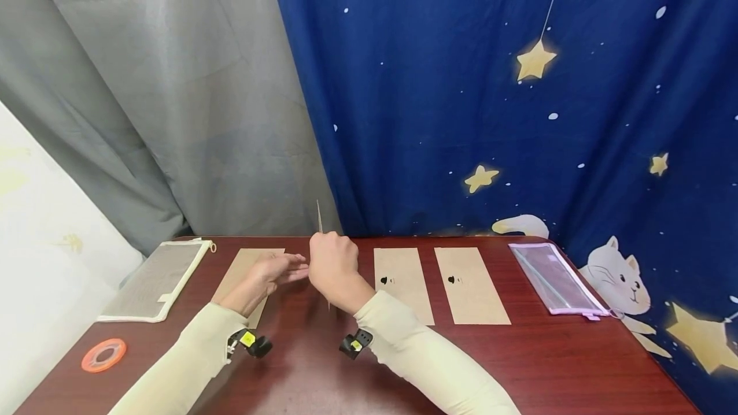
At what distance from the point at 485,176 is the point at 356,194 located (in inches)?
11.18

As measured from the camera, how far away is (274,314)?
52.2 centimetres

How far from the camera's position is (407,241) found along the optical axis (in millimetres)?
706

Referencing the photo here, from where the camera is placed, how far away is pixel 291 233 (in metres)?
0.70

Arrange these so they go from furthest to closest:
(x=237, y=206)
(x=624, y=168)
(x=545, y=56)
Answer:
1. (x=237, y=206)
2. (x=624, y=168)
3. (x=545, y=56)

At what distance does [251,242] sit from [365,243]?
283 millimetres

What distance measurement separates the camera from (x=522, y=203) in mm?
652

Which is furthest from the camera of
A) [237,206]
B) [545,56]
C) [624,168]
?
[237,206]

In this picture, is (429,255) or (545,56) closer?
(545,56)

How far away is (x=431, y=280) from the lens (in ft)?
1.97

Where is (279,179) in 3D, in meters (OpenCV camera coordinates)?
(-0.191, -0.067, 0.589)

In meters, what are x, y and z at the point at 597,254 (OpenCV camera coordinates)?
(0.491, 0.113, 0.576)

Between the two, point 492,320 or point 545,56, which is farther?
point 492,320

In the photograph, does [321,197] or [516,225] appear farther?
[516,225]

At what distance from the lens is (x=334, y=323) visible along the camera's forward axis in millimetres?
513

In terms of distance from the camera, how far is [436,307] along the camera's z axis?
545 millimetres

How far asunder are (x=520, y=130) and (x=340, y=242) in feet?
1.39

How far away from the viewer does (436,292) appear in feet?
1.88

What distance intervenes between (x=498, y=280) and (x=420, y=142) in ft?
1.25

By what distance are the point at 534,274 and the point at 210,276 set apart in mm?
718

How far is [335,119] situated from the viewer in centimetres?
49.3

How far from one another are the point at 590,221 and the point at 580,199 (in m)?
0.06

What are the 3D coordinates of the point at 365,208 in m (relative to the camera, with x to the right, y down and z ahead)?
(-0.009, 0.003, 0.632)
